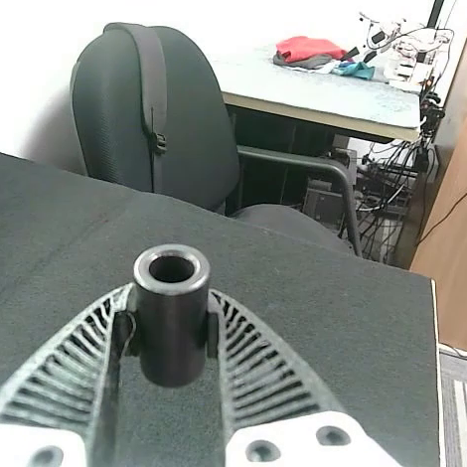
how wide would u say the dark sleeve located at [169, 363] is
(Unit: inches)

The dark sleeve located at [169, 363]: about 0.8in.

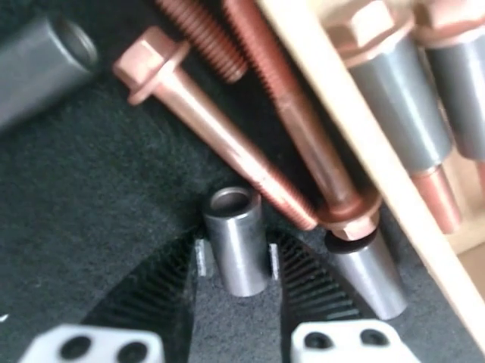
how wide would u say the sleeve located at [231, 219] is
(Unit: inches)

The sleeve located at [231, 219]: about 0.7in.

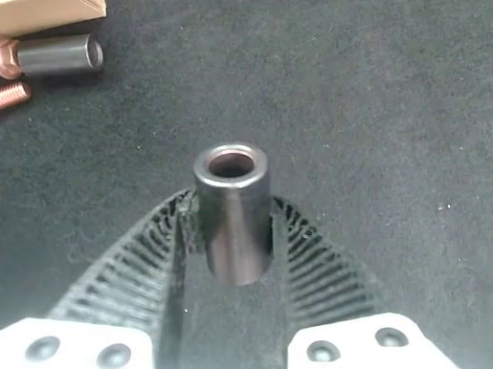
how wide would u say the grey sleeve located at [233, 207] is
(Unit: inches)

The grey sleeve located at [233, 207]: about 0.7in.

